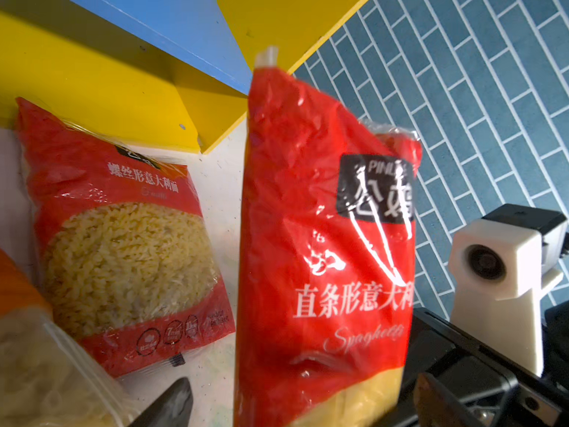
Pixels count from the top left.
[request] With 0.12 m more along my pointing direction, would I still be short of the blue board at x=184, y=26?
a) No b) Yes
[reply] b)
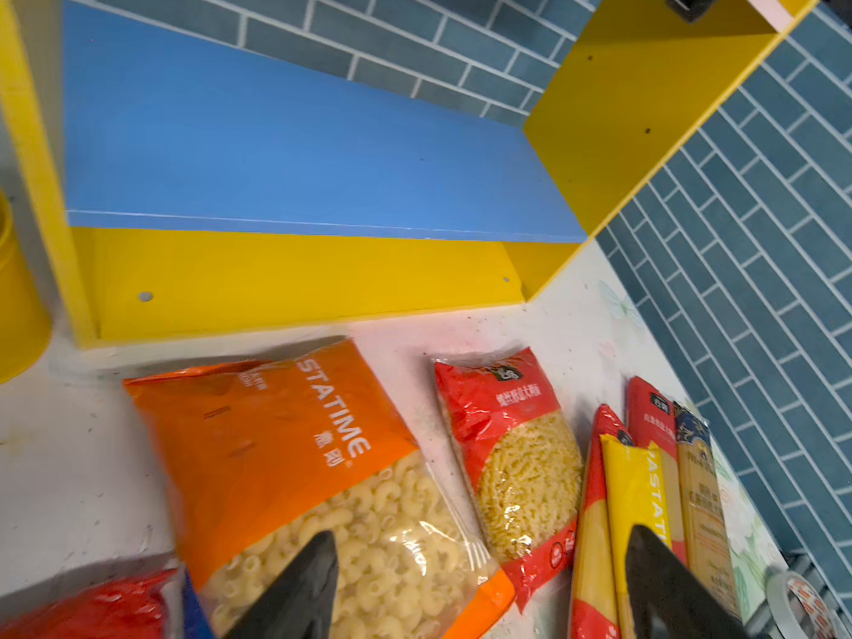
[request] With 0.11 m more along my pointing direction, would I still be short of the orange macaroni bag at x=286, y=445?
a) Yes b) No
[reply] a)
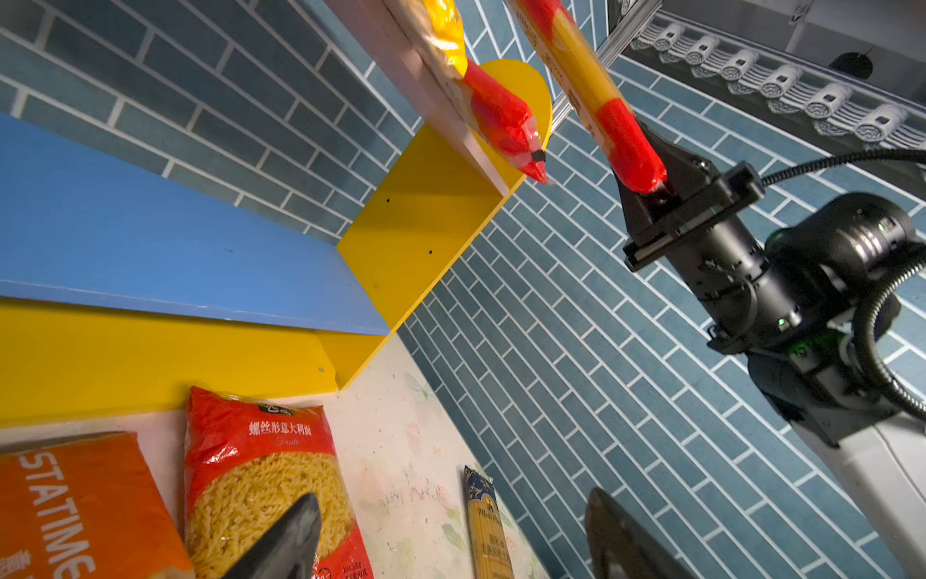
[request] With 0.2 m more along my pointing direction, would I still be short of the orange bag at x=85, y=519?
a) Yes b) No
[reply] b)
